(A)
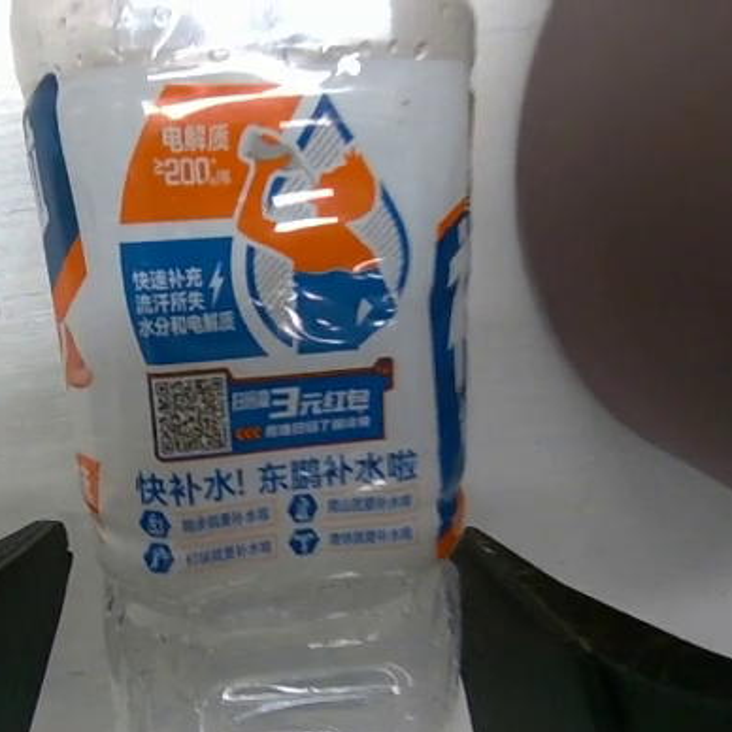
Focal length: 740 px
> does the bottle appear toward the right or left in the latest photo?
left
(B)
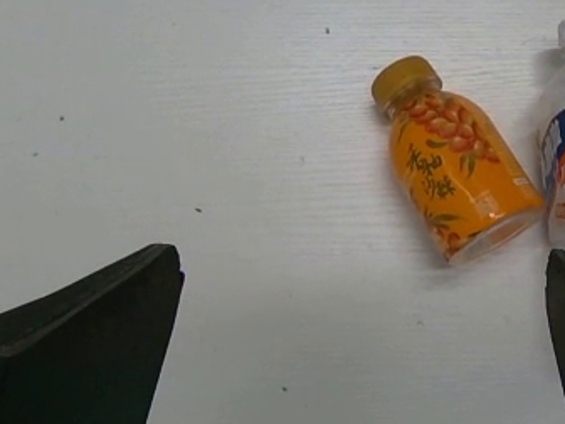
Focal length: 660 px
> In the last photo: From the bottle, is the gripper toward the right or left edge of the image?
left
